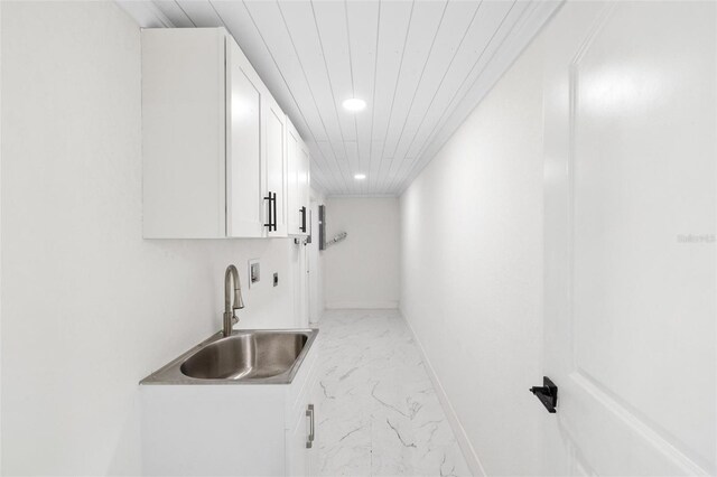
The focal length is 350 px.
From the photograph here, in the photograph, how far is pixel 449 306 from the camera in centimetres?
282

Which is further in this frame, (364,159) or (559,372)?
(364,159)

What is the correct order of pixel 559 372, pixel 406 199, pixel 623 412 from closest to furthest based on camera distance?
pixel 623 412 < pixel 559 372 < pixel 406 199

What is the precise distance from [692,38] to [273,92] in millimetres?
1811

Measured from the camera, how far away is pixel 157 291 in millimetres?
1324

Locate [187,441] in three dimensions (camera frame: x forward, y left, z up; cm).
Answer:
(122, 59, -71)

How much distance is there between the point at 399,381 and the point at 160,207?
284cm

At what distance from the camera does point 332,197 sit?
661cm

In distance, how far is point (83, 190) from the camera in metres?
0.99

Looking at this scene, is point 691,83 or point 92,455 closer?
point 691,83

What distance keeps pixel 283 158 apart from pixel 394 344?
3.26 m

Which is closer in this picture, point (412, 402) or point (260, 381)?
point (260, 381)

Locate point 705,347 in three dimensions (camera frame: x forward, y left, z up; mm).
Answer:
(527, -520, -164)

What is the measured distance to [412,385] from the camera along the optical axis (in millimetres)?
3303

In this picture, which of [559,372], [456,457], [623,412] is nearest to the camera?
[623,412]

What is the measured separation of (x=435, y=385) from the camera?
320 centimetres

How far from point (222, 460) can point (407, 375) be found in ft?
8.49

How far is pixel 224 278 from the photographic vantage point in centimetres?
189

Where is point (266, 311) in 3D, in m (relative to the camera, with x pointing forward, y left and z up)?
(2.69, 0.71, -0.56)

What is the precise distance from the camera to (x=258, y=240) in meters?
2.58

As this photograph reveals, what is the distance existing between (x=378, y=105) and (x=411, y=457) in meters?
2.21

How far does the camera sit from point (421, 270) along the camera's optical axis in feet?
13.7

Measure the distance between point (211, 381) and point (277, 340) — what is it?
2.07 feet
